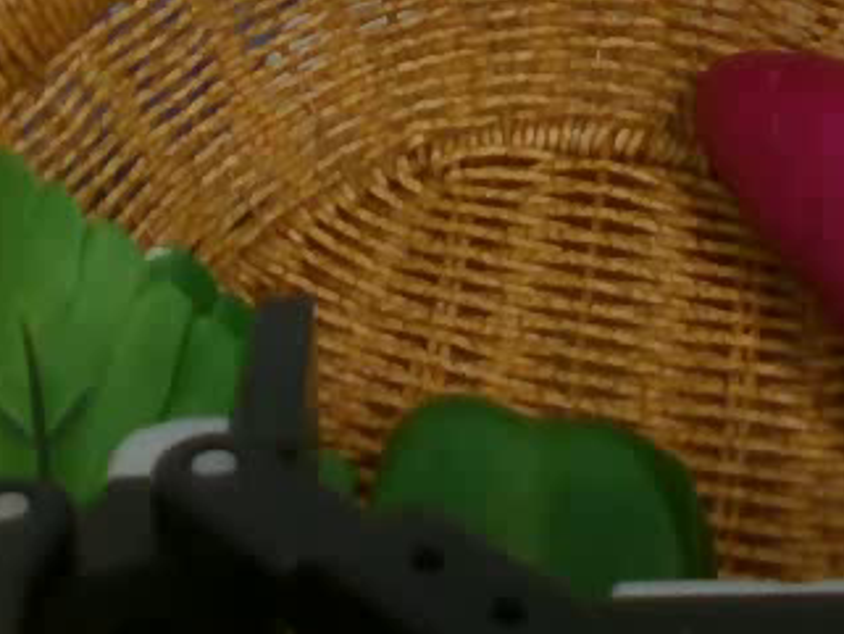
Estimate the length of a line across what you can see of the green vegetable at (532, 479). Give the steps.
Actual size ≈ 5.2 cm
Endpoints: (400, 425), (713, 555)
Size in the image = √((713 - 400)² + (555 - 425)²) = 339 px
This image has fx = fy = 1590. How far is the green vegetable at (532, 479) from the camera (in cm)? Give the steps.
Distance = focal length × actual size / size in the image = 1590 × 5.2 / 339 = 24.4 cm
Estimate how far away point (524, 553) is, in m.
0.233
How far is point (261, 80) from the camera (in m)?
0.335
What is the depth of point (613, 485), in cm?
24.1
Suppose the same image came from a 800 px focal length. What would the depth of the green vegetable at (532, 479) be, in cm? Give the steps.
Distance = focal length × actual size / size in the image = 800 × 5.2 / 339 = 12.3 cm
